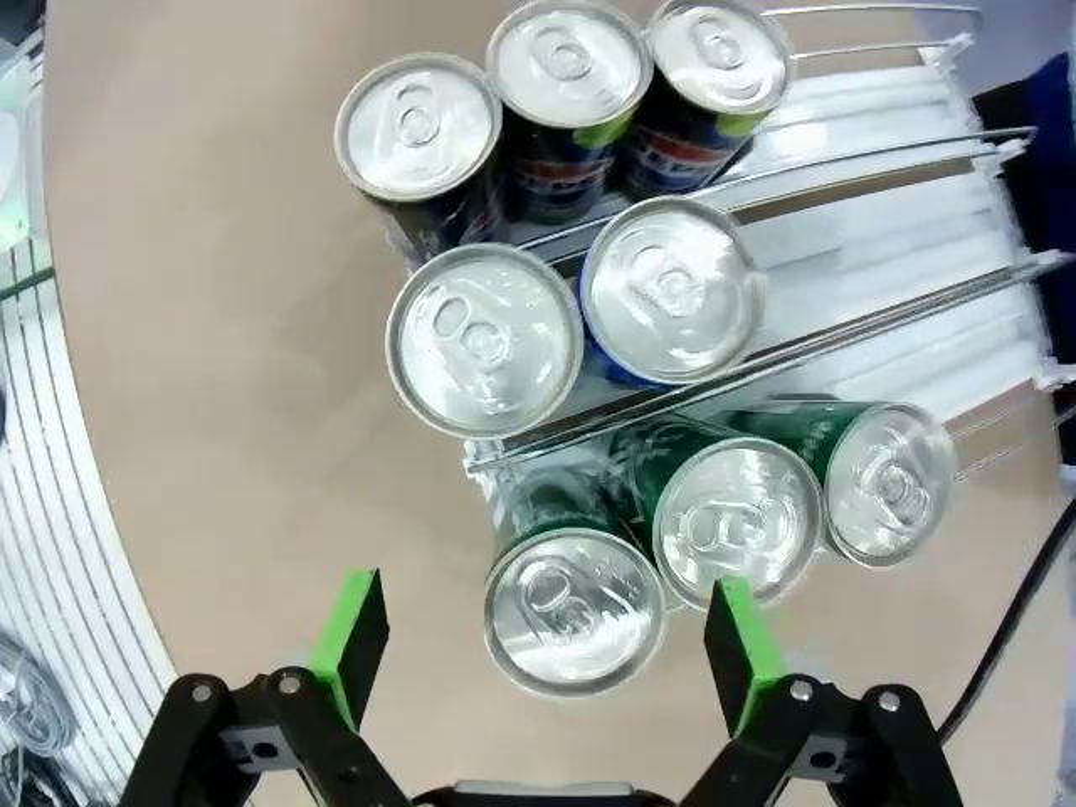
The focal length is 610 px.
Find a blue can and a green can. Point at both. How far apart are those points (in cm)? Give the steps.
Blue can: at (569, 68), depth ≈ 16.9 cm
Green can: at (723, 503), depth ≈ 16.1 cm
Difference in the image plane ≈ 14.0 cm
Depth difference = 16.9 - 16.1 = 0.8 cm
Total distance = sqrt(difference in the image plane^2 + depth difference^2) = sqrt(14.0^2 + 0.8^2) = 14.0 cm
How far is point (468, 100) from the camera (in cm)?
16.8
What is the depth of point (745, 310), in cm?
15.8
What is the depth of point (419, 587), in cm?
30.2
